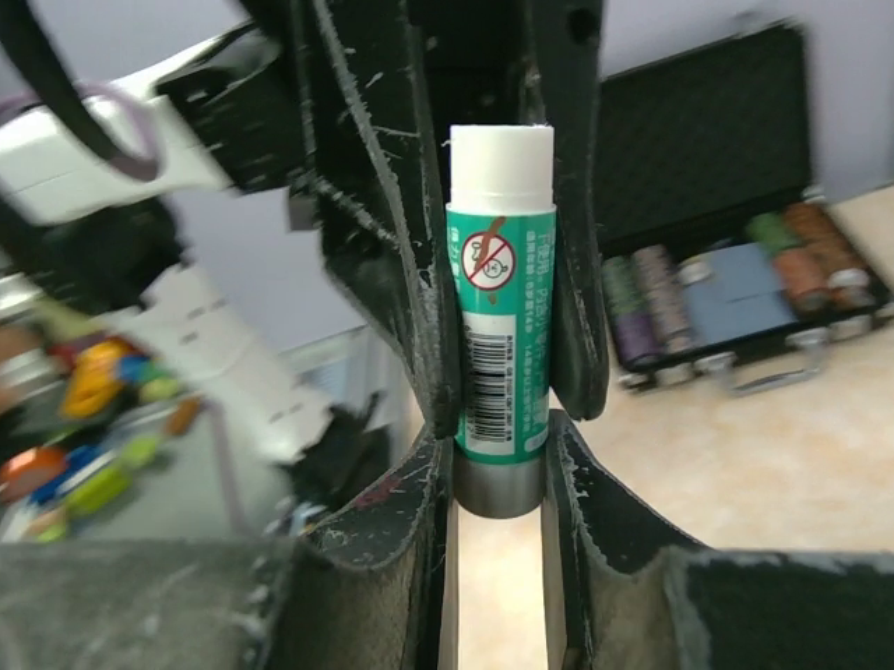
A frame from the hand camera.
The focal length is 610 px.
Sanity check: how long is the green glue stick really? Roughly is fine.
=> 7 cm
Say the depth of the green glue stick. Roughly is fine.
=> 10 cm
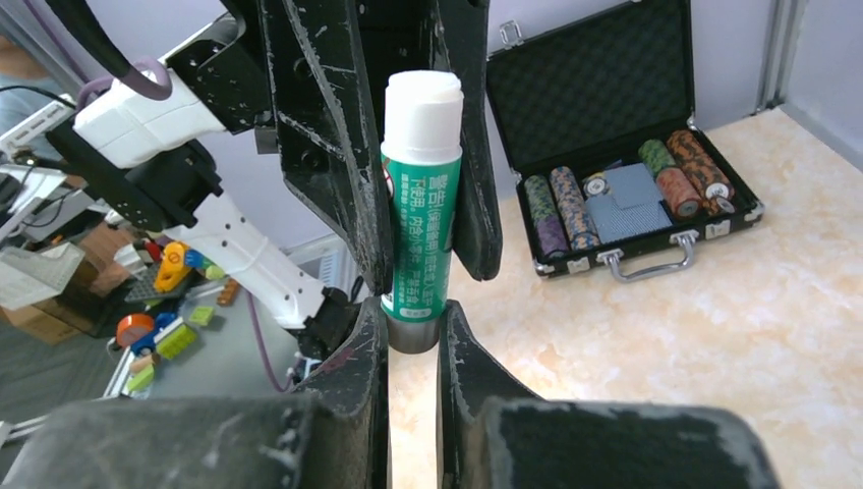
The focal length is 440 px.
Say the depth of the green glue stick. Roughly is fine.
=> 10 cm
